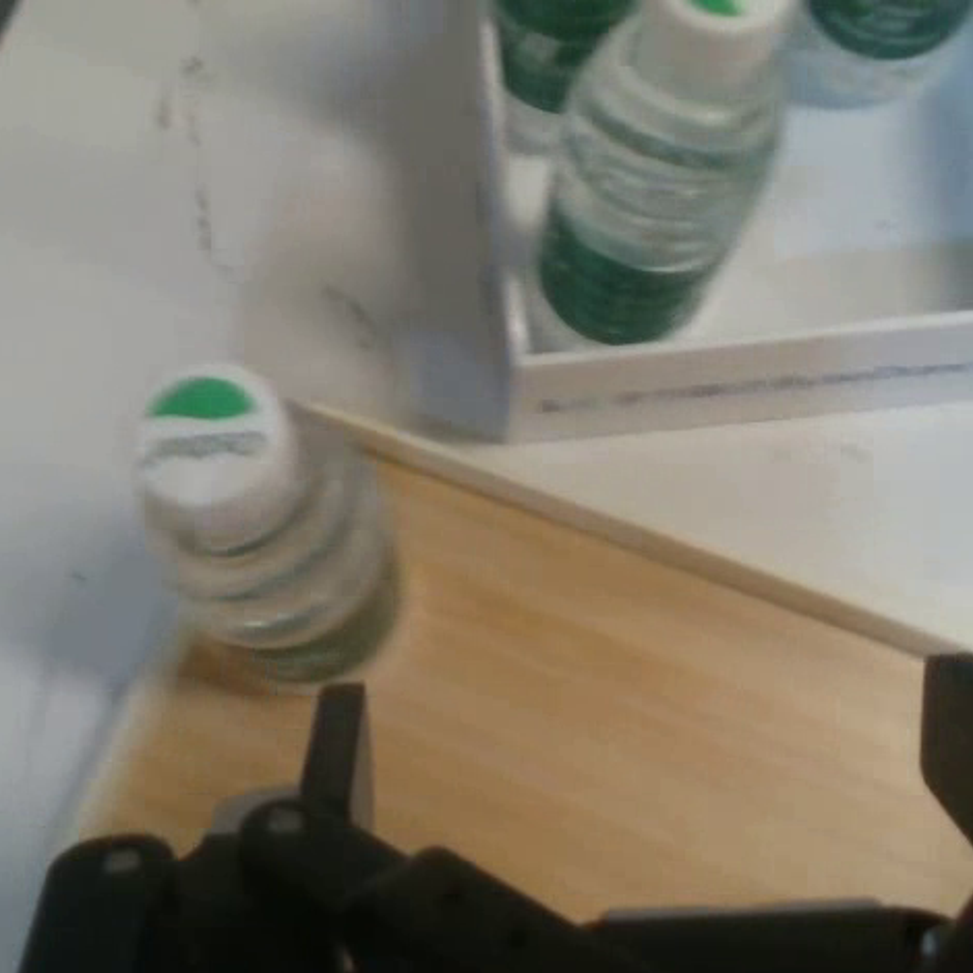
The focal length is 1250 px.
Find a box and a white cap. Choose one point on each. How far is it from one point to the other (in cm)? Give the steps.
Box: pixel (899, 268), depth ≈ 45.6 cm
White cap: pixel (218, 450), depth ≈ 24.8 cm
Offset across the image ≈ 22.7 cm
Depth offset = 45.6 − 24.8 = 20.8 cm
Straight-line distance = √(offset across the image² + depth offset²) = √(22.7² + 20.8²) = 30.8 cm
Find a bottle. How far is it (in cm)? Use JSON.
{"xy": [266, 518], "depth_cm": 26.3}
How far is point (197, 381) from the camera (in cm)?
25.2
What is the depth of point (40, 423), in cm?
45.1
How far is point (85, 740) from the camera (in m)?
0.420
